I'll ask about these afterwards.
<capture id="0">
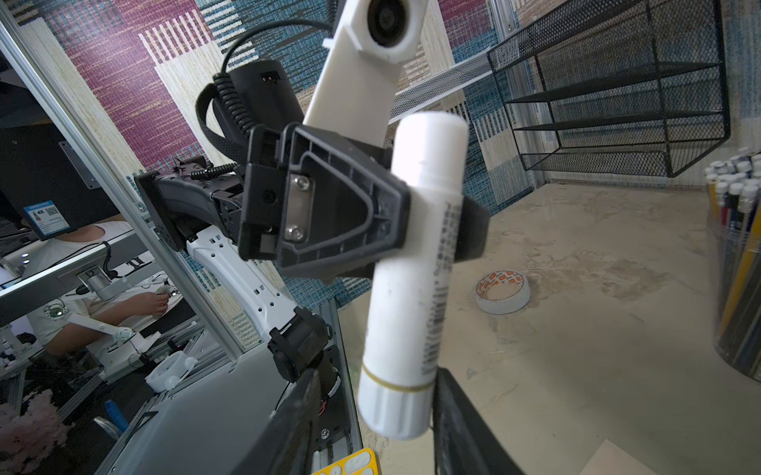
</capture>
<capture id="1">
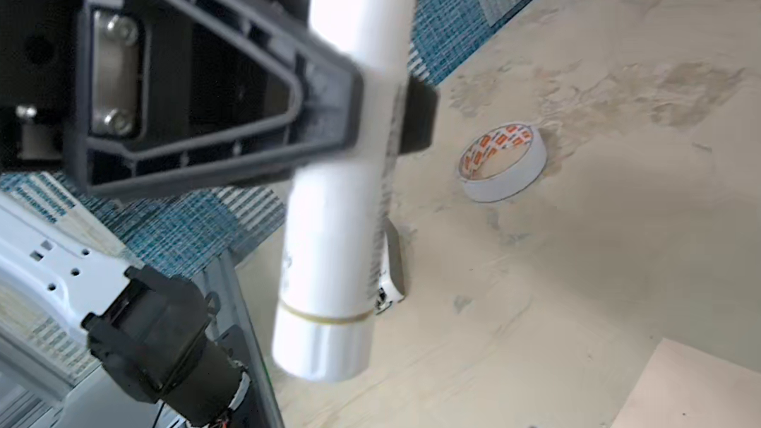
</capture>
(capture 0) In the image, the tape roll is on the right.
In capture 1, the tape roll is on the right.
